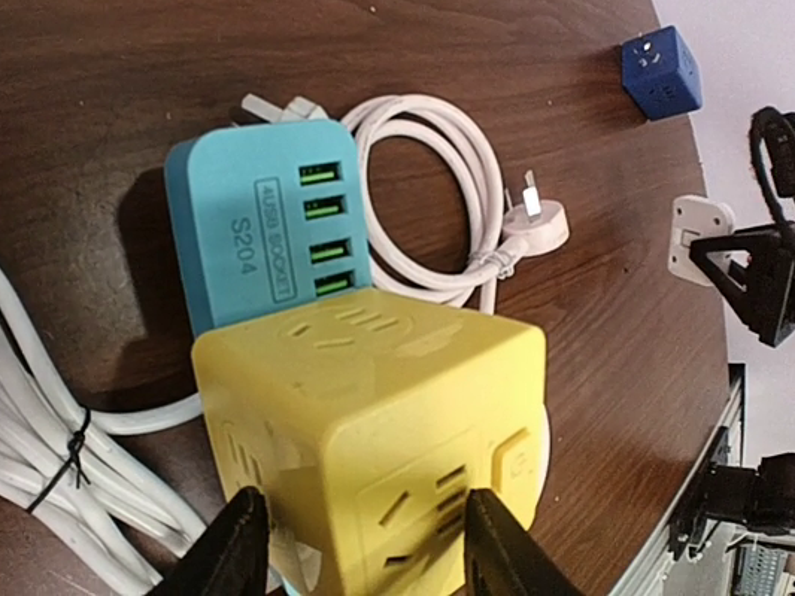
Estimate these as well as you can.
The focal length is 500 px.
Operator: Using the teal USB socket block seen at 266,231 as the baseline, is the yellow cube socket farther from the camera or closer to it?
(1) closer
(2) farther
Robot: 1
Operator: Right or left — which way should the gripper go to back away from the teal USB socket block seen at 266,231?
(1) left
(2) right
Robot: 2
Operator: Toward the yellow cube socket in the image: is the teal USB socket block seen at 266,231 moved up or down?
(1) down
(2) up
Robot: 1
